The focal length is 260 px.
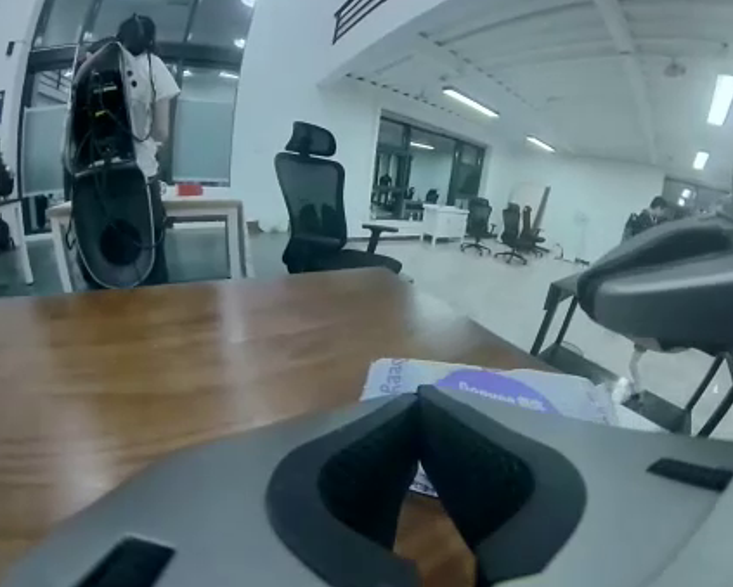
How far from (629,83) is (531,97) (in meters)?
1.507

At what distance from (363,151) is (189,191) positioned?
3478mm

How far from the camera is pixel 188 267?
236.3 centimetres

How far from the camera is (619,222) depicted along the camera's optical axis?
3950 mm

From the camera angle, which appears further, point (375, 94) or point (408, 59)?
point (375, 94)

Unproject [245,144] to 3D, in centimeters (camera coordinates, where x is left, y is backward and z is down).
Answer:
(178.3, -327.0, -204.2)

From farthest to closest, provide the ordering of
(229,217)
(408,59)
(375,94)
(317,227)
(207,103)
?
1. (375,94)
2. (207,103)
3. (408,59)
4. (317,227)
5. (229,217)

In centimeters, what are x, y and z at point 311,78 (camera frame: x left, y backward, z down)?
(94.7, -316.3, -313.6)

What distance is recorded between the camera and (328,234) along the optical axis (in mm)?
1513

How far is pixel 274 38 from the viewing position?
267.1cm

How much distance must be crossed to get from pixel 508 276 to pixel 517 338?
1.954 metres

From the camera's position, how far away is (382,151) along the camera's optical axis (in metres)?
4.507

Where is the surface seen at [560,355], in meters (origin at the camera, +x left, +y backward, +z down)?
(-1.113, -1.265, 0.397)

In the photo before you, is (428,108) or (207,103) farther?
(428,108)

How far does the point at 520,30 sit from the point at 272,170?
11.675ft

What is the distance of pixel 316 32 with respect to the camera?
9.215 feet

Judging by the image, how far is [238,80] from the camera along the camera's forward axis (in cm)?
284.3

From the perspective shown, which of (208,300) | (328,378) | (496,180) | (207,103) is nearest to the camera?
(328,378)

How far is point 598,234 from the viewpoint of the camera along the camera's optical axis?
14.387 feet

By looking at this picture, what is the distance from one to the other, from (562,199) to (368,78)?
5.034m

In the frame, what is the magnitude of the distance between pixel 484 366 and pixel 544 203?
652.6cm

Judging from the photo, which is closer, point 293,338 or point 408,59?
point 293,338

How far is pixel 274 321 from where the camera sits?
320 mm
